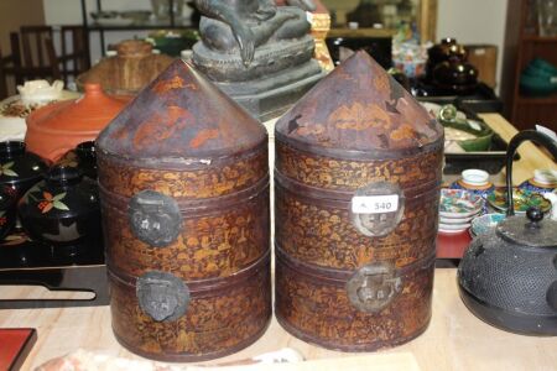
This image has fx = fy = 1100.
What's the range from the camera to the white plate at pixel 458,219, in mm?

Close to 1965 millimeters.

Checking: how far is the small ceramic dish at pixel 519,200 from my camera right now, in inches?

79.3 inches from the camera.

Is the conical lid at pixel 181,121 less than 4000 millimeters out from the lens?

Yes

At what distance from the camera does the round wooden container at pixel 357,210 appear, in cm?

154.7 centimeters.

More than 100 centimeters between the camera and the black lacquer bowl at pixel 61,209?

Yes

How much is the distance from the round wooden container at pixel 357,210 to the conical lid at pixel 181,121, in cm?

The distance is about 27.5 centimeters.

